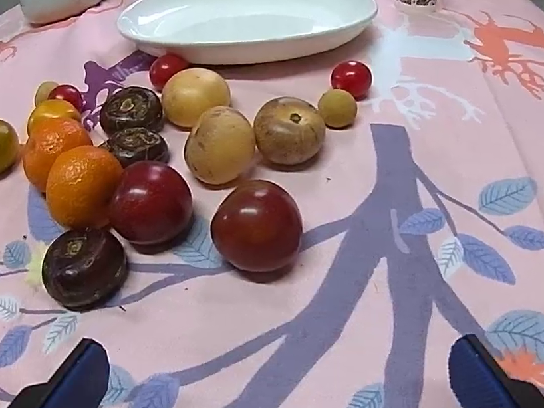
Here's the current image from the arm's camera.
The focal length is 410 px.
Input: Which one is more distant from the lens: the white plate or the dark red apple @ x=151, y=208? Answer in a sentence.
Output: Between the white plate and the dark red apple @ x=151, y=208, the more distant from the lens is the white plate.
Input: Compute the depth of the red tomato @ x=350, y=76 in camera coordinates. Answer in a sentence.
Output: The red tomato @ x=350, y=76 sits 10.8 in from the camera.
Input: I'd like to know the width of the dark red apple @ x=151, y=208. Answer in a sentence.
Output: Side to side, the width of the dark red apple @ x=151, y=208 is about 1.5 in.
